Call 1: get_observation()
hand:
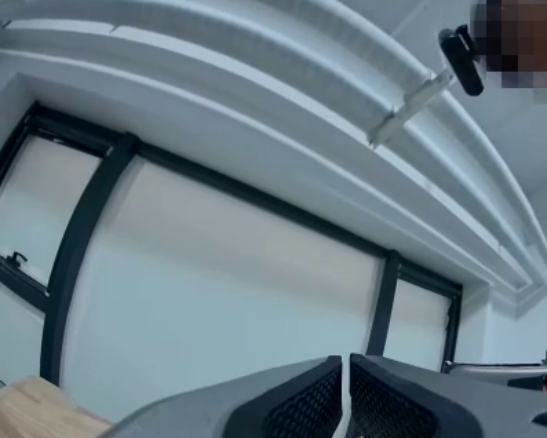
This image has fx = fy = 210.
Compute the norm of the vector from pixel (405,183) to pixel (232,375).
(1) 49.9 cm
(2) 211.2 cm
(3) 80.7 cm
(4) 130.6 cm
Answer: (4) 130.6 cm
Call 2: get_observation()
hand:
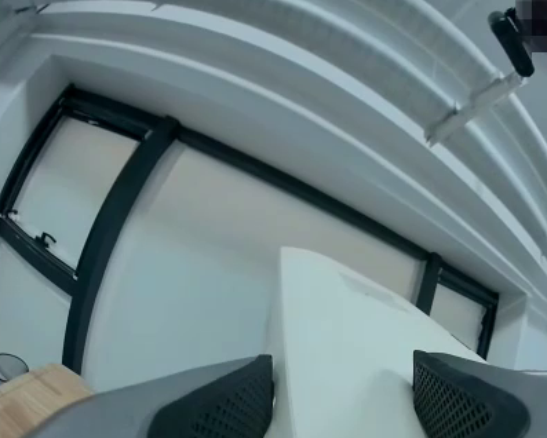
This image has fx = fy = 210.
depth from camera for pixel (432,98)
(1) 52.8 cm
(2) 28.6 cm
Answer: (1) 52.8 cm
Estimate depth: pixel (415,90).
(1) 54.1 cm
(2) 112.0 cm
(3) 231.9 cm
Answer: (1) 54.1 cm
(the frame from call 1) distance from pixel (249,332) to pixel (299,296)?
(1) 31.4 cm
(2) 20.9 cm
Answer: (1) 31.4 cm
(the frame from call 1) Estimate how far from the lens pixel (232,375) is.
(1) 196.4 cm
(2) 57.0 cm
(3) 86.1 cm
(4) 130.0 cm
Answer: (3) 86.1 cm
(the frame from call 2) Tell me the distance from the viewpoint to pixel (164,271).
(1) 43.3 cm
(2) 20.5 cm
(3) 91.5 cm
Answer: (3) 91.5 cm
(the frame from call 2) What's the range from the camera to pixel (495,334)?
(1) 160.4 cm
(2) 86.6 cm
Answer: (2) 86.6 cm
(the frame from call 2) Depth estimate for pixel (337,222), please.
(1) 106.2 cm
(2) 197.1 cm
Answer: (1) 106.2 cm
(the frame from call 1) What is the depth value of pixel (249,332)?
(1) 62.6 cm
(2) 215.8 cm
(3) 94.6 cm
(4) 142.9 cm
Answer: (3) 94.6 cm
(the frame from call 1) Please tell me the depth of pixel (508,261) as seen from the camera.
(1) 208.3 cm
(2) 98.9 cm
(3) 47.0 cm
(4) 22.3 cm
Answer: (2) 98.9 cm
